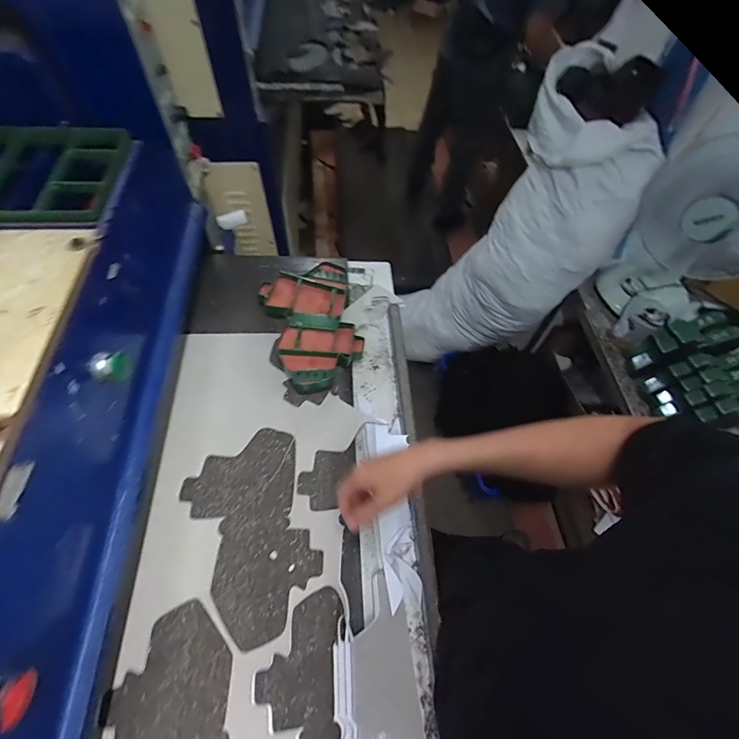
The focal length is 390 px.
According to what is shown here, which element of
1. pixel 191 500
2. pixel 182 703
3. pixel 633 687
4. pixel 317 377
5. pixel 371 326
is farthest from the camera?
pixel 371 326

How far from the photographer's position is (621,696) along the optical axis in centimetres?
39.1

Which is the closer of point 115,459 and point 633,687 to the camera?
point 633,687

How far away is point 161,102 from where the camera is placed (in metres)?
0.70

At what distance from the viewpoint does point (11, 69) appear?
0.65 meters

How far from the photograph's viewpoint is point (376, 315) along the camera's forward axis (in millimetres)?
910

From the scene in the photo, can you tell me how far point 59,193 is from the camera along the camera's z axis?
1.759 feet

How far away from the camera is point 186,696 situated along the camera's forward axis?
51.3 cm

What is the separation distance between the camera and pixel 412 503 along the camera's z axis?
26.49 inches

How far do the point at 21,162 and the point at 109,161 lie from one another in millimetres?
164

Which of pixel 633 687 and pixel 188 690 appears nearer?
pixel 633 687

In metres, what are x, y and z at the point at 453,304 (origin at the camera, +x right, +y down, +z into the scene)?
(0.325, -0.251, 1.511)

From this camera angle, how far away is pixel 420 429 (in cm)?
173.2

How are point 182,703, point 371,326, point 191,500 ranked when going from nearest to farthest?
1. point 182,703
2. point 191,500
3. point 371,326

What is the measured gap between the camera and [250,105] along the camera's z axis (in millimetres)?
1238

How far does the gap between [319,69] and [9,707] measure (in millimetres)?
1645

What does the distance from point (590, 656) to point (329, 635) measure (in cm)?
33.3

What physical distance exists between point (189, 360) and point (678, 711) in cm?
84.4

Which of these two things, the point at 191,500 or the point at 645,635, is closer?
the point at 645,635

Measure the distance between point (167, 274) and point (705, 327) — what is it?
4.486 ft

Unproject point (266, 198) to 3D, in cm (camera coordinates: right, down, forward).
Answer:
(-40.1, -66.5, 152.0)

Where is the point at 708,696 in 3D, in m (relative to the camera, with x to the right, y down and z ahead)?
(0.308, 0.297, 0.356)

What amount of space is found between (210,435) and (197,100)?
3.669ft
